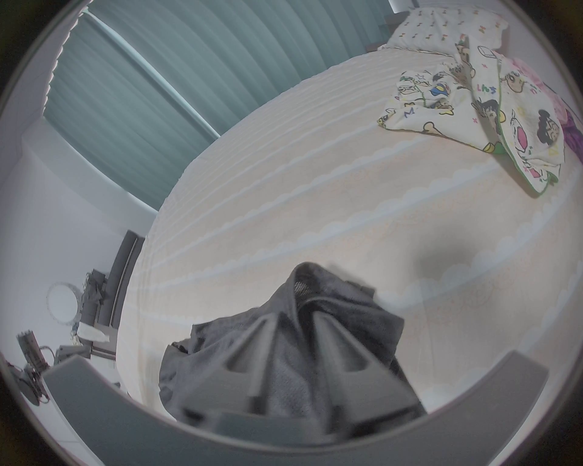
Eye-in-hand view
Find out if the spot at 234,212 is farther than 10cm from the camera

Yes.

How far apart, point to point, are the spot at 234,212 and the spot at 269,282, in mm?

159

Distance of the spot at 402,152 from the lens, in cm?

15

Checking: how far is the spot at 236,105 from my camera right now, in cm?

103

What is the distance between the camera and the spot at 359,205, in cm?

15

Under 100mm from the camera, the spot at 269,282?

No.

